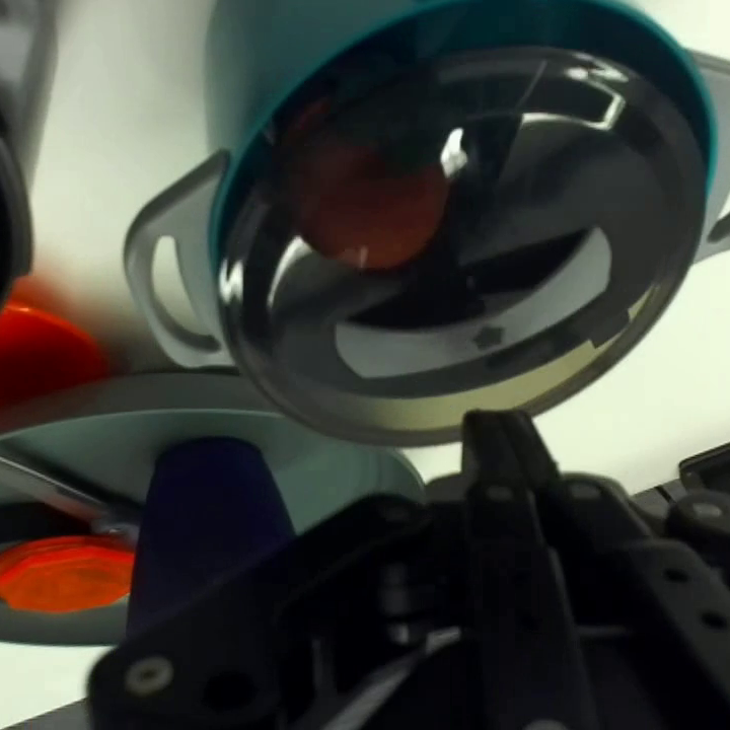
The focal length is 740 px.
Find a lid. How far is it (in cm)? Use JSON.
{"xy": [462, 241], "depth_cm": 15.7}
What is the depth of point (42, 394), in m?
0.257
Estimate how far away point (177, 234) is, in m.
0.154
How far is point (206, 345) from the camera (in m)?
0.185
